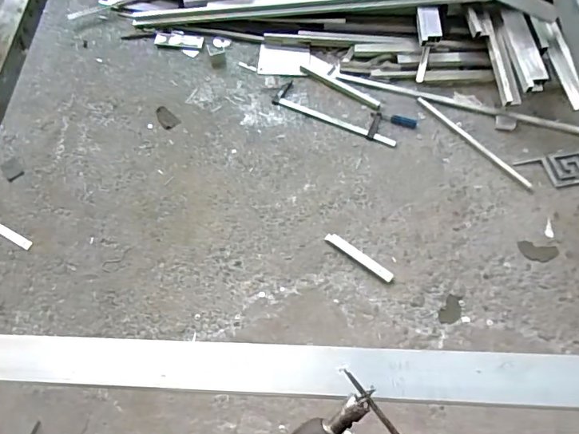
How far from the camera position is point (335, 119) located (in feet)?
5.695

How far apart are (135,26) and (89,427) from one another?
1652 mm

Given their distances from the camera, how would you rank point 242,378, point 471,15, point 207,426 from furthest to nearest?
point 471,15 > point 207,426 > point 242,378

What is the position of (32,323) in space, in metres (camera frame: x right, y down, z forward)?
(-0.792, 0.329, 1.279)

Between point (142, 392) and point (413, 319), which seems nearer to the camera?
point (142, 392)

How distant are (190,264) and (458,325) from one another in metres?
0.813

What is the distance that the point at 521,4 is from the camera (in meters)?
1.846

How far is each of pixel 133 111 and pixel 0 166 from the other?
541 mm

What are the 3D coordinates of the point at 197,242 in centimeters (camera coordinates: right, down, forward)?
(-30.6, 8.3, 144.9)

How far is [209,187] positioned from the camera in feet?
4.981

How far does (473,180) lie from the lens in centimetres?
160.0

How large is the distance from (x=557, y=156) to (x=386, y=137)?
1.892ft

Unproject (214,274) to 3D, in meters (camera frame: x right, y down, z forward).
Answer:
(-0.239, 0.180, 1.385)

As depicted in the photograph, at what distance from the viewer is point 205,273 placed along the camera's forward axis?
1388 mm

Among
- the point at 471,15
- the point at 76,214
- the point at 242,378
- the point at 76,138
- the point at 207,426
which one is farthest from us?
the point at 471,15

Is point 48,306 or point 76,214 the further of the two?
point 76,214

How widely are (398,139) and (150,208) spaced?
0.913 meters

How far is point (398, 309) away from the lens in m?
1.357

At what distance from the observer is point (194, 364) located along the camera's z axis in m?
0.782

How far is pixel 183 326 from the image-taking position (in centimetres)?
129.6

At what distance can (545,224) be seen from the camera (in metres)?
1.544

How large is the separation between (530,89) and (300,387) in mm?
1414

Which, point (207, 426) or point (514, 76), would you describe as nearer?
point (207, 426)
